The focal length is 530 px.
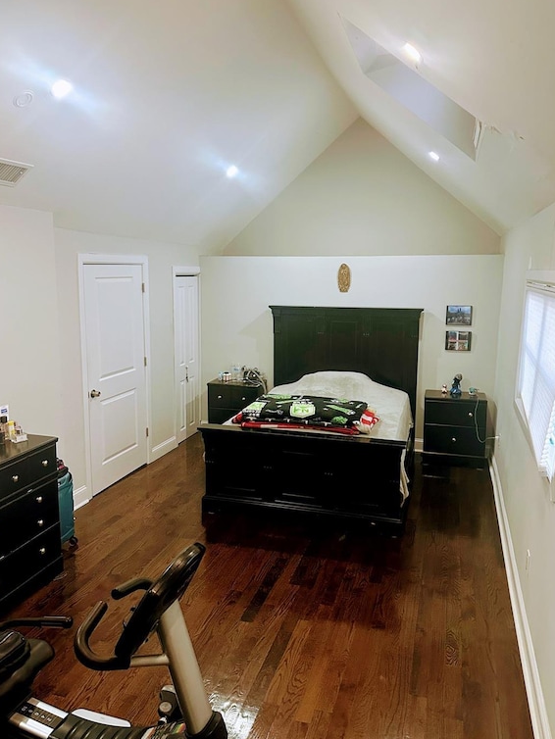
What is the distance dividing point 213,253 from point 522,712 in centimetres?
543

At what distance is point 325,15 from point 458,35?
4.41 ft

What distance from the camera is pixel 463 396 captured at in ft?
17.6

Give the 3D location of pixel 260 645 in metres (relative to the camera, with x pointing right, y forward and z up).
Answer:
(-0.09, 2.87, -1.47)

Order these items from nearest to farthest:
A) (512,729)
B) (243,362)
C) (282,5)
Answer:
(512,729) < (282,5) < (243,362)

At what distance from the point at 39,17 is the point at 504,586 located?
154 inches

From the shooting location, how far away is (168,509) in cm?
448

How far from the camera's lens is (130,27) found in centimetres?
256

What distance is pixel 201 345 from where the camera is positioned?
6.48 metres

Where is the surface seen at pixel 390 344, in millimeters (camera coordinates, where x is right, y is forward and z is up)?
(1223, 5702, 273)

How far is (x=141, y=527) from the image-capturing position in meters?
4.15

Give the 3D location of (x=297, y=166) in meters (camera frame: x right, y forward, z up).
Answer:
(0.22, 5.83, 2.26)

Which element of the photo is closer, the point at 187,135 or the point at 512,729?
the point at 512,729

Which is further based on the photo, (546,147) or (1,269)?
(1,269)

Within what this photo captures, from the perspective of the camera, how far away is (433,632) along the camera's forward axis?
2.93 m

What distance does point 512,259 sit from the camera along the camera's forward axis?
181 inches

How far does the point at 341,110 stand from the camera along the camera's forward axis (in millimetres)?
5181

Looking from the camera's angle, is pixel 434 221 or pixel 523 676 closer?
pixel 523 676

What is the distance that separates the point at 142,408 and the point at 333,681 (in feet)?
11.0

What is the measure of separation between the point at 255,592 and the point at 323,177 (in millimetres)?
4504

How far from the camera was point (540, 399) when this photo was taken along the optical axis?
9.41ft

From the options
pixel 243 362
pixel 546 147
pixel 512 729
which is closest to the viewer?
pixel 546 147

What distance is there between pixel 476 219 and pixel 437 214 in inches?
16.0
